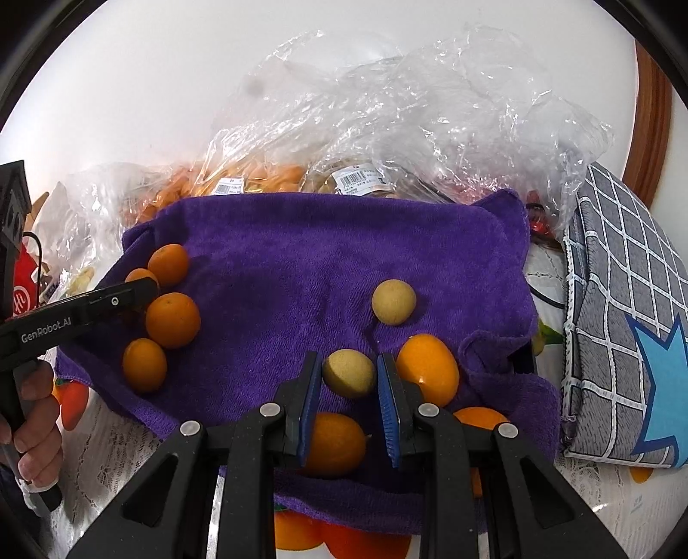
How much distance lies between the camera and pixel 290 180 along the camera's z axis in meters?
0.266

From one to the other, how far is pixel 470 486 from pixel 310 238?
0.698ft

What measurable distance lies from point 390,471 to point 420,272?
0.444 feet

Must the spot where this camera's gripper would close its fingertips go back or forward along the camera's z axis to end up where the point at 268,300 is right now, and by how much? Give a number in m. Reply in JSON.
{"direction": "forward", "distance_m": 0.051}

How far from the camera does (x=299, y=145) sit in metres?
0.274

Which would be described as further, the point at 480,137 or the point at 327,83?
the point at 327,83

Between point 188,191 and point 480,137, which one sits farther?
point 188,191

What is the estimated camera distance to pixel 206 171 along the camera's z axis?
297 mm

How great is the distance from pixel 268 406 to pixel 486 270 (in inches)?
6.42

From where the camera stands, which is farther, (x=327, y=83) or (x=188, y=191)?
(x=188, y=191)

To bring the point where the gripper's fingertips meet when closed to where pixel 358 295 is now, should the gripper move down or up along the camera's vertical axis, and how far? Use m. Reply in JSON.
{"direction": "up", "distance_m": 0.034}

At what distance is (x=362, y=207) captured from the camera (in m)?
0.213

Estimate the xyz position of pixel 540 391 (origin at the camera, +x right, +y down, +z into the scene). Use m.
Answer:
(0.087, 0.045, 0.091)

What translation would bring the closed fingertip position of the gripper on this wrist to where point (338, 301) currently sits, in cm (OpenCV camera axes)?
(-0.8, -3.1, 4.5)

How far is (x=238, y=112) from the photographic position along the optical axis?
10.63 inches

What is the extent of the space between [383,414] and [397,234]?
0.157 metres

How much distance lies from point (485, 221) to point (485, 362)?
116 millimetres

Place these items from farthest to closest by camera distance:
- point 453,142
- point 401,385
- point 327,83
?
point 327,83 > point 453,142 > point 401,385

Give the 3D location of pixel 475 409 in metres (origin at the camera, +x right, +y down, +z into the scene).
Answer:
(0.053, 0.049, 0.095)

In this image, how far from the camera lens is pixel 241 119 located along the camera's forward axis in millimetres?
275

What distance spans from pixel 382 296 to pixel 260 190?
18.4 cm

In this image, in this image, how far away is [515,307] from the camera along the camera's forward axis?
0.130 meters

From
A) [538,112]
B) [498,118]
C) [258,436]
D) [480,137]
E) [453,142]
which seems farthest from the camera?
[453,142]

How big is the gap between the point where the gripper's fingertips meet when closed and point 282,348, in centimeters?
4.8

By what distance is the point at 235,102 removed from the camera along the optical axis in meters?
0.262

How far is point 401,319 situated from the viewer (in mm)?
151

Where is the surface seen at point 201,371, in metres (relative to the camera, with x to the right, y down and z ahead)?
(-0.093, 0.050, 0.143)
